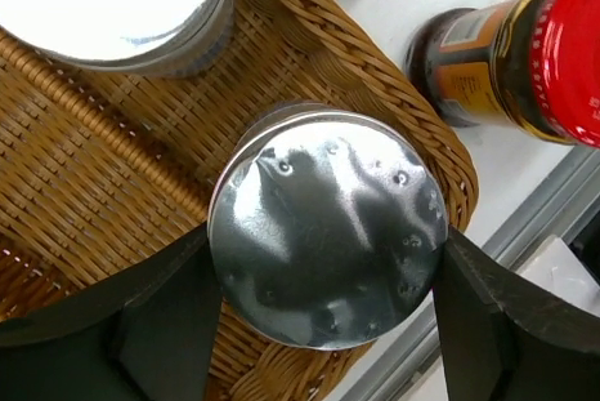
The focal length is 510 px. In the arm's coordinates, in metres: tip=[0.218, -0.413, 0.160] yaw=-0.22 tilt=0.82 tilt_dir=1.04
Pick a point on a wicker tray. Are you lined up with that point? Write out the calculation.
Wicker tray: pixel (77, 172)
Spot straight below the gripper: (328, 234)
Gap right in the image ≈ -0.093 m
Gap up in the image ≈ 0.008 m
Image right, in the arm's axes = (cos(yaw), sin(yaw)) = (cos(-0.22), sin(-0.22)) = (0.976, -0.218)
Image up, in the arm's axes = (-sin(yaw), cos(yaw)) = (0.218, 0.976)
Move = gap right · image right + gap up · image up = -0.093 · (0.976, -0.218) + 0.008 · (0.218, 0.976) = (-0.089, 0.028) m
Target = tip + move = (0.218, -0.413) + (-0.089, 0.028) = (0.129, -0.385) m
Length of the move = √((-0.089)² + 0.028²) = 0.093 m
Lined up (within 0.02 m)? 0.093 ≥ 0.02, so no
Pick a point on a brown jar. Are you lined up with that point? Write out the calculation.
Brown jar: pixel (581, 59)
Spot straight below the gripper: (328, 234)
Gap right in the image ≈ 0.089 m
Gap up in the image ≈ 0.053 m
Image right, in the arm's axes = (cos(yaw), sin(yaw)) = (cos(-0.22), sin(-0.22)) = (0.976, -0.218)
Image up, in the arm's axes = (-sin(yaw), cos(yaw)) = (0.218, 0.976)
Move = gap right · image right + gap up · image up = 0.089 · (0.976, -0.218) + 0.053 · (0.218, 0.976) = (0.098, 0.032) m
Target = tip + move = (0.218, -0.413) + (0.098, 0.032) = (0.316, -0.381) m
Length of the move = √(0.098² + 0.032²) = 0.103 m
Lined up (within 0.02 m)? 0.103 ≥ 0.02, so no
